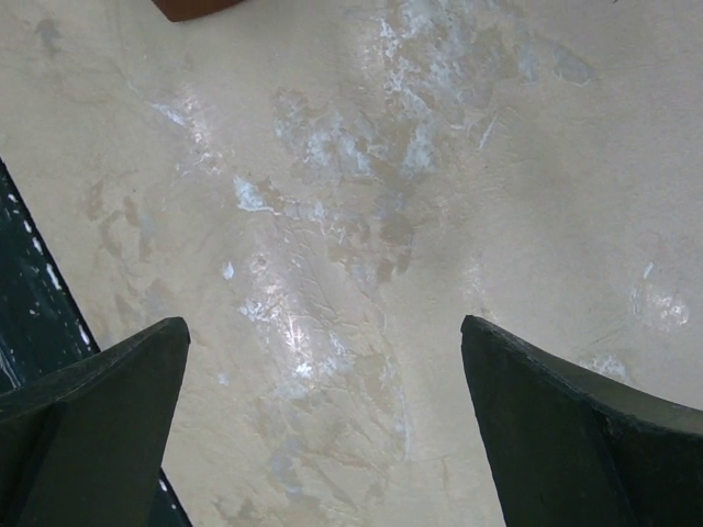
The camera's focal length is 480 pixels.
> Camera-to-point (227, 439) range, in metres? Leave out the unit.
0.307
> Camera-to-point (439, 340) range, in metres? Leave out the unit.
0.282
> Camera-to-point (633, 396) range, in metres? Leave out the unit.
0.089
